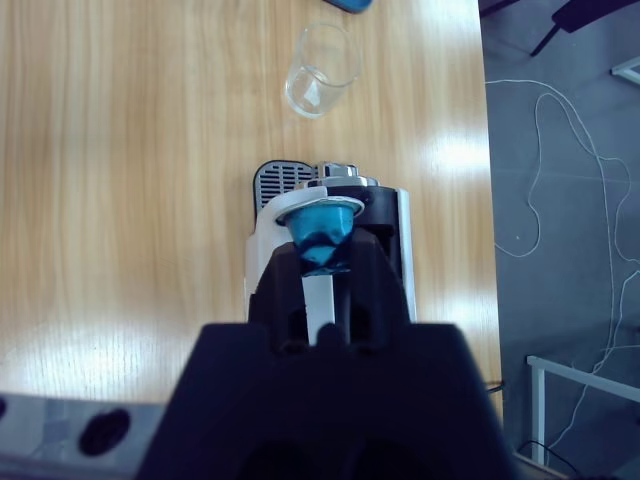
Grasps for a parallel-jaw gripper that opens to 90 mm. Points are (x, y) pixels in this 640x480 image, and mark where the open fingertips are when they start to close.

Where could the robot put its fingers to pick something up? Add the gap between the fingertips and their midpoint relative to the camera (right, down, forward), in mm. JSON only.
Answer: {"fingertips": [[285, 58], [351, 100]], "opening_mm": 87, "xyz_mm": [-10, -201, 342]}

